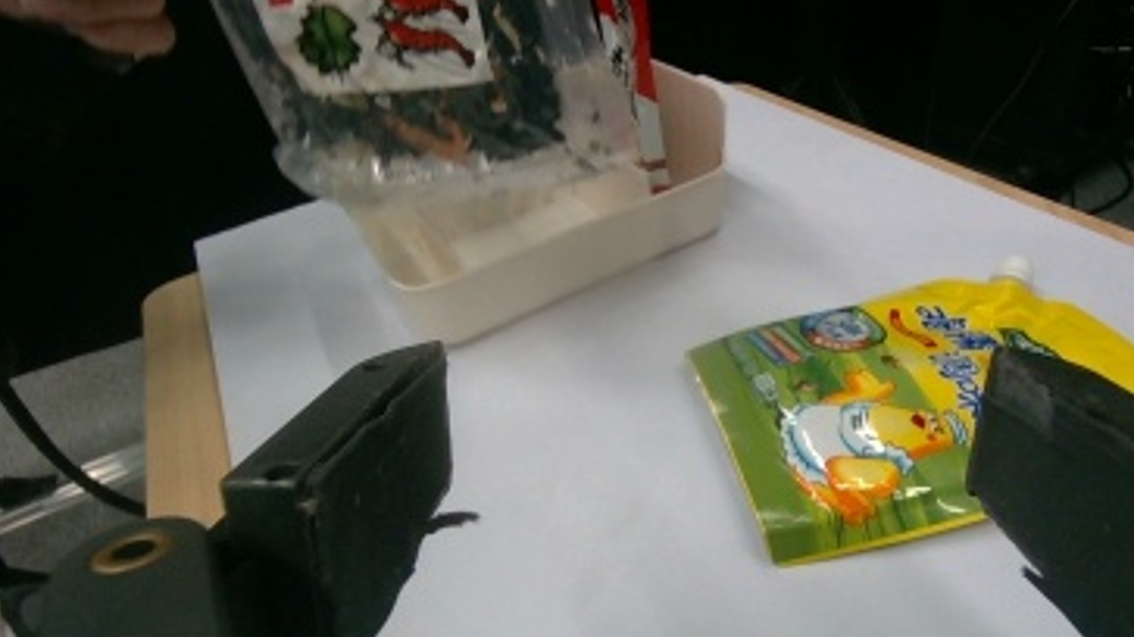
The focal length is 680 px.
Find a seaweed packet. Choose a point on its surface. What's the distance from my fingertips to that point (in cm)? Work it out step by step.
Where the fingertips would meet: at (696, 391), depth ≈ 11.2 cm
Seaweed packet: at (435, 82), depth ≈ 28.4 cm
Forward = object depth - fingertip depth = 28.4 - 11.2 = 17.2 cm
Right of the fingertips ≈ -9.5 cm
Down from the fingertips ≈ -11.9 cm
Distance = sqrt(forward^2 + right^2 + down^2) = sqrt(17.2^2 + (-9.5)^2 + (-11.9)^2) = 23.0 cm
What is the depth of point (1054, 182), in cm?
156.4
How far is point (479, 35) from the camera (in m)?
0.271
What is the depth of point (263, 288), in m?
0.482
